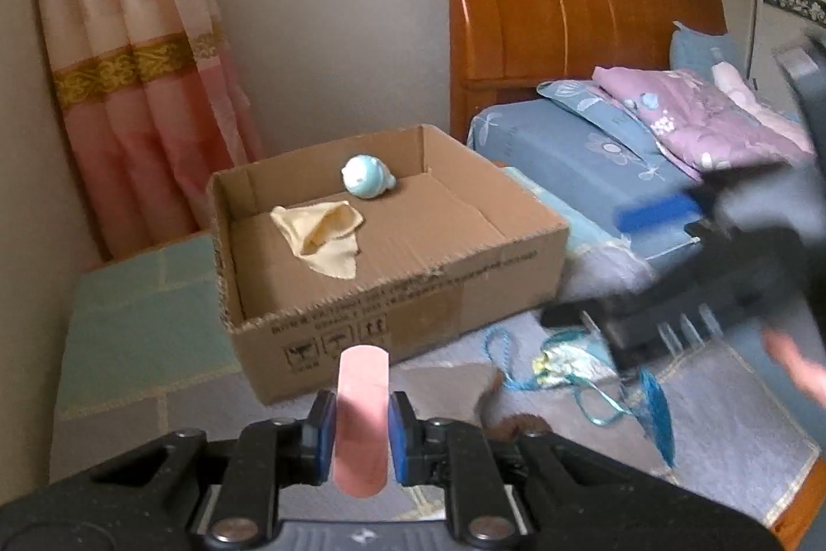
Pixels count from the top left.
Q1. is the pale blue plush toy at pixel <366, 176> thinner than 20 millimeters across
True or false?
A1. false

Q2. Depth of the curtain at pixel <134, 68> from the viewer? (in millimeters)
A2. Approximately 542 millimeters.

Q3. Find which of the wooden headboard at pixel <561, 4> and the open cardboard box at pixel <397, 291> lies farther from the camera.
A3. It would be the wooden headboard.

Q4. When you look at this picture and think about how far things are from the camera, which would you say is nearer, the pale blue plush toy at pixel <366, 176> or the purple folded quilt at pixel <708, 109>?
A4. The pale blue plush toy is closer.

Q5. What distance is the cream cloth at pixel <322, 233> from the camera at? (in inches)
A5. 15.8 inches, roughly.

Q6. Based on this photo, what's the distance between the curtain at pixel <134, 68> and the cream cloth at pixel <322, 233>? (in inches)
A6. Looks like 18.0 inches.

